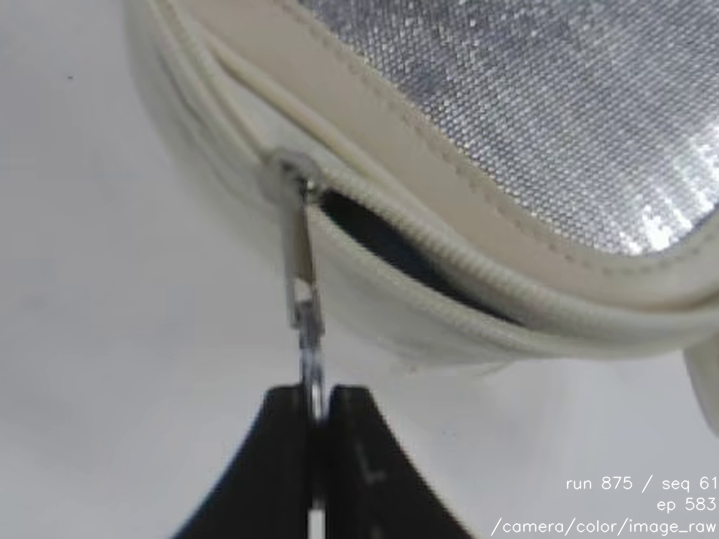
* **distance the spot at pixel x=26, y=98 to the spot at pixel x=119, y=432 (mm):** 118
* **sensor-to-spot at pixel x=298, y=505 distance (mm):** 88
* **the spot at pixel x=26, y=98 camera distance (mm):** 267
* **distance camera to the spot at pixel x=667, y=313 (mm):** 130
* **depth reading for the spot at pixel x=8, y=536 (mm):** 241
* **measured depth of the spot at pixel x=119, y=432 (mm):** 251
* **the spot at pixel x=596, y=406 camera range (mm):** 275
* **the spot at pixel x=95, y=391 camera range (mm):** 252
